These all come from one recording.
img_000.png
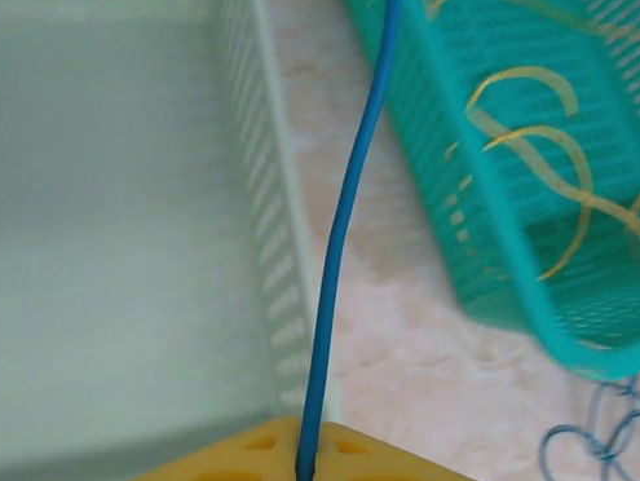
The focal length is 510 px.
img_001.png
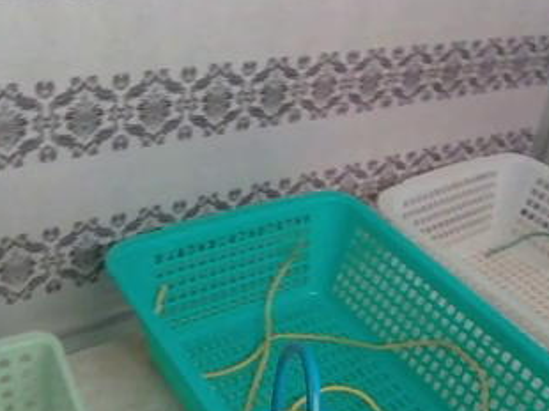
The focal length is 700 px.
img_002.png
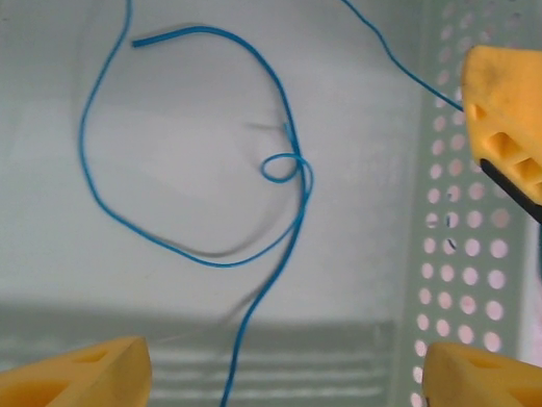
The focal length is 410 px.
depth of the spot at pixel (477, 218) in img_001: 33.0 inches
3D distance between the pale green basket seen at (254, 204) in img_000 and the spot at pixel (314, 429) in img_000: 8.3 inches
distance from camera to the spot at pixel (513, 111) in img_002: 5.0 inches
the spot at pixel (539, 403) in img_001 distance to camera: 21.0 inches
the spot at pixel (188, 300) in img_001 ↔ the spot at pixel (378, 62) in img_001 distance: 11.9 inches
